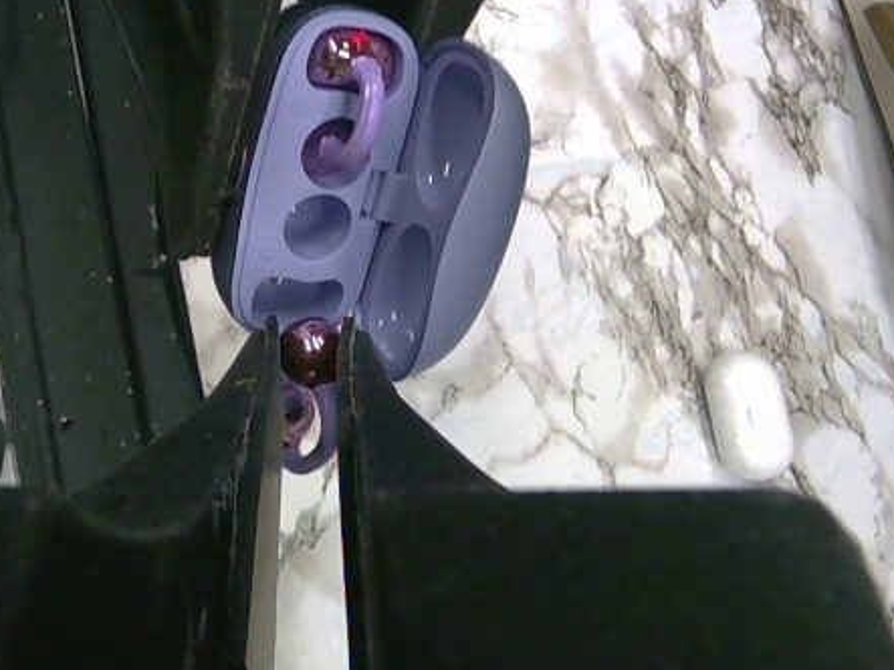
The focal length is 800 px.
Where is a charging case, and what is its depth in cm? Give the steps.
Pixel: (396, 245)
Opposite edges: (335, 320), (418, 54)
Size in the image = sqrt((418 - 335)**2 + (320 - 54)**2) = 279 px
Actual size ~ 5.3 cm
Distance = focal length * actual size / size in the image = 800 * 5.3 / 279 = 15.2 cm
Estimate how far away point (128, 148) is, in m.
0.416
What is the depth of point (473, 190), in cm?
13.5
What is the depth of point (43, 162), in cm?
40.6
